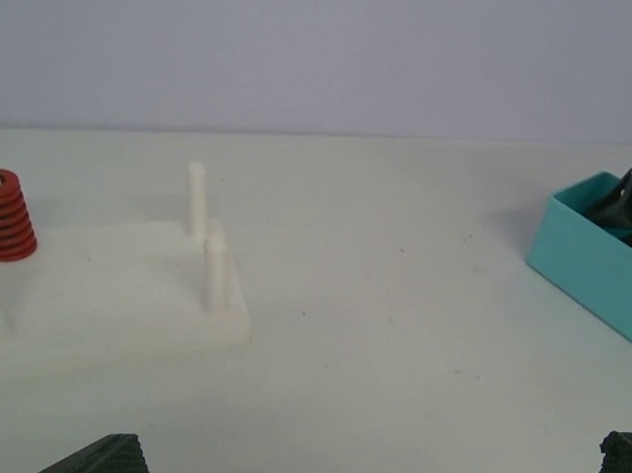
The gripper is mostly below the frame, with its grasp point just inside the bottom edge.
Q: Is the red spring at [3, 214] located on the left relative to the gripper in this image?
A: yep
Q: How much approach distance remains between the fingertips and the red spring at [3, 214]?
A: 21 cm
